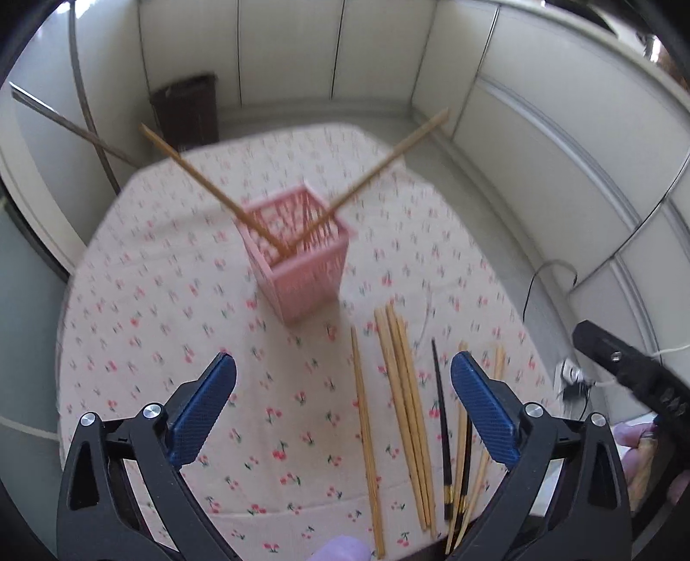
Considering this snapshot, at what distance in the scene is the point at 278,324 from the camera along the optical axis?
10.41 inches

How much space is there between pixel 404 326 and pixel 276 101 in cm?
113.1

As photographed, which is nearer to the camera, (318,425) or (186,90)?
(318,425)

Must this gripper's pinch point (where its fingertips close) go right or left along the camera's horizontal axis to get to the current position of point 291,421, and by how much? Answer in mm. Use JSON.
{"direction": "left", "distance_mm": 48}

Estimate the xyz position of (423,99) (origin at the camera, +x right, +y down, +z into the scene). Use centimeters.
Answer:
(36.6, -85.4, 99.4)

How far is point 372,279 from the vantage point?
30.7 cm

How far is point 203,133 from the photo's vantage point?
2.410 ft

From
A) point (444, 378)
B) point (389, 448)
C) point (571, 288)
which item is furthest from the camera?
point (571, 288)

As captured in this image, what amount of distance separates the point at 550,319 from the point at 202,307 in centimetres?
86.9

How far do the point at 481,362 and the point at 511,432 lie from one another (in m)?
0.240

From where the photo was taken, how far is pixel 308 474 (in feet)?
0.626

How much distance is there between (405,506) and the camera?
179 mm

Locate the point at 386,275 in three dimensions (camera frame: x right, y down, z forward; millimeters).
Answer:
(49, -8, 312)

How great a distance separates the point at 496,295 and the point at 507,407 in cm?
29.5

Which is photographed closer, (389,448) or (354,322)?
(389,448)

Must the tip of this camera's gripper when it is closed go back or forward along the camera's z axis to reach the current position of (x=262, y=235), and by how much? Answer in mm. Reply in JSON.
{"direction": "forward", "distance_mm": 84}

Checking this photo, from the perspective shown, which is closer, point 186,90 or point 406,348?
point 406,348

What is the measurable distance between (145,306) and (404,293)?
1.012 ft

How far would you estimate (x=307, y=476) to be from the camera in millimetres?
190

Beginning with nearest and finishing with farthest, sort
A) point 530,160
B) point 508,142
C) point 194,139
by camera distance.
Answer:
point 530,160 → point 508,142 → point 194,139

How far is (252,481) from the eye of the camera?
0.179 metres

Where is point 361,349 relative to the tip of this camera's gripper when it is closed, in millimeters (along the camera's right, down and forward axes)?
(17, 33, 131)

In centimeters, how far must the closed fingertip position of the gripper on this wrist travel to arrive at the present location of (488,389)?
7.3

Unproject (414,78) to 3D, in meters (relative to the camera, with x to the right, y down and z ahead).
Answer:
(0.332, -0.975, 0.972)

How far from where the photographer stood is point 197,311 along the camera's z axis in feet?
0.847

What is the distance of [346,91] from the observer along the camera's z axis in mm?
990

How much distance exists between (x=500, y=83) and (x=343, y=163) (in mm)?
700
